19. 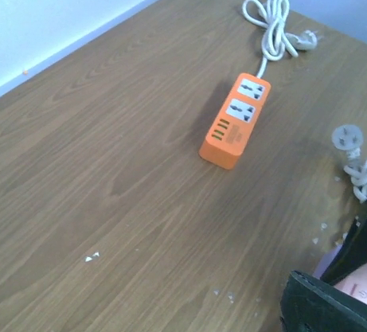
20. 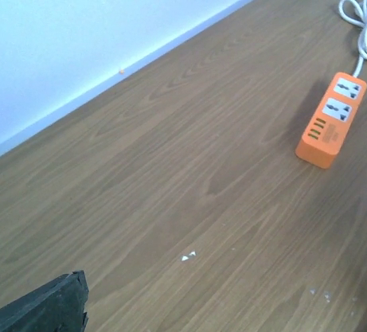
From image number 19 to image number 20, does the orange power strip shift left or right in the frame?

right

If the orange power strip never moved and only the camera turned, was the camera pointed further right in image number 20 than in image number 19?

no

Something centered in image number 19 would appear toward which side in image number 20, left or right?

right

